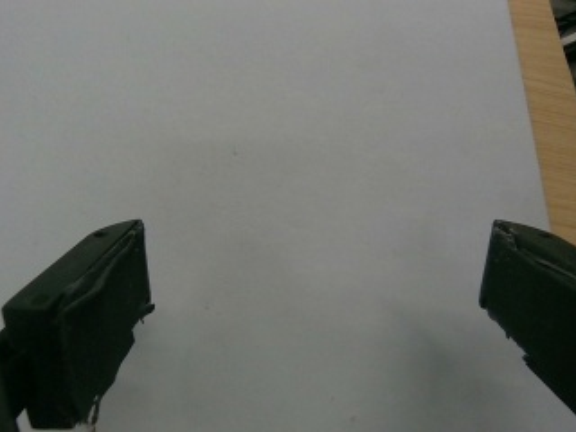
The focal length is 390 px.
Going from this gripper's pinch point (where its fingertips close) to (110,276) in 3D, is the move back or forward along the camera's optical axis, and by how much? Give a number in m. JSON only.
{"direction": "back", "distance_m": 0.041}

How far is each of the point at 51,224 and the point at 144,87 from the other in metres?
0.073

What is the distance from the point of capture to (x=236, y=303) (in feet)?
0.402

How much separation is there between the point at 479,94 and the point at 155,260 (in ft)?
0.525

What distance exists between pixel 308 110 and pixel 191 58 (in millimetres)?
63

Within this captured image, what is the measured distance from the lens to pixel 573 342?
70 millimetres

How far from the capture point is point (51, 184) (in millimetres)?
141

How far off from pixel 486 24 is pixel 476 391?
19.3 cm

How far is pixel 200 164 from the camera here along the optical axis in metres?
0.150

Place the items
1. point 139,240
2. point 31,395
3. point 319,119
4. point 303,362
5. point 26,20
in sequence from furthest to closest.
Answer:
point 26,20
point 319,119
point 303,362
point 139,240
point 31,395

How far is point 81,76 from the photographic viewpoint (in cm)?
17.2

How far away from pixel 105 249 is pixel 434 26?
207 mm

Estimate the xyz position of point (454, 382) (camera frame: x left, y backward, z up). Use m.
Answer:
(-0.049, -0.115, -0.049)

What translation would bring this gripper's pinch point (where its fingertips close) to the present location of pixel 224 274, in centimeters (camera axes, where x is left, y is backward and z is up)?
(2.7, -1.5, -1.3)

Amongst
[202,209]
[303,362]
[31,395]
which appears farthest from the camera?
[202,209]

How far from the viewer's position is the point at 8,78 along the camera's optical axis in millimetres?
169

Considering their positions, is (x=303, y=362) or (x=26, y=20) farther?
(x=26, y=20)

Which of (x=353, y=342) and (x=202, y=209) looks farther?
(x=202, y=209)

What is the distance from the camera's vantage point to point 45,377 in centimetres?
6.0

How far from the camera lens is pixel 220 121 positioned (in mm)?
162

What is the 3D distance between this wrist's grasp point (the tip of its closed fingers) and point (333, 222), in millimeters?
30

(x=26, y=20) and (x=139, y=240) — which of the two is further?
(x=26, y=20)

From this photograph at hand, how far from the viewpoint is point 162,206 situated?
0.139 meters

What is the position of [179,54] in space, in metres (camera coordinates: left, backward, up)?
(0.052, -0.183, 0.076)

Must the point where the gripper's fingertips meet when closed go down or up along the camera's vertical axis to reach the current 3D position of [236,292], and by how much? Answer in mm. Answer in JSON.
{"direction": "down", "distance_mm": 18}

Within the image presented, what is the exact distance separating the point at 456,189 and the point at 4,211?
0.543ft

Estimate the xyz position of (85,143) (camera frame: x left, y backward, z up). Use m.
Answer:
(0.080, -0.152, 0.029)
